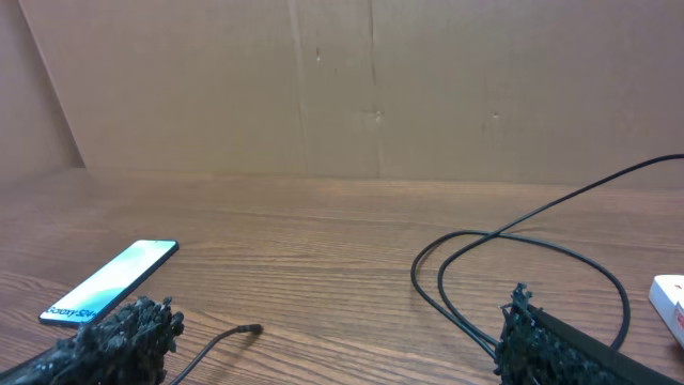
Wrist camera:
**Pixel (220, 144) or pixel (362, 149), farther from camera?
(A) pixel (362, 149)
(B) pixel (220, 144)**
B

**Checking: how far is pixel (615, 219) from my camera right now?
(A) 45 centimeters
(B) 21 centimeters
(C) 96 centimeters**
A

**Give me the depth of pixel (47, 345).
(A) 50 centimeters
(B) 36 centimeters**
B

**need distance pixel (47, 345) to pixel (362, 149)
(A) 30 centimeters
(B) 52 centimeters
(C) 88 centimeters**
B

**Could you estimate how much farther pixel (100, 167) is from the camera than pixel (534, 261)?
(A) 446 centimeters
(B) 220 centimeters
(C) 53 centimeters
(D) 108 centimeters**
C

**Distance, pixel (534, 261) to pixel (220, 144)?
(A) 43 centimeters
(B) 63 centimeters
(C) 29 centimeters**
B

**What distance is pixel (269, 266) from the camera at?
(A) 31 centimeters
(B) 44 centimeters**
B

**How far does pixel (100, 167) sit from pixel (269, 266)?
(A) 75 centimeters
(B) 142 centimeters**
A

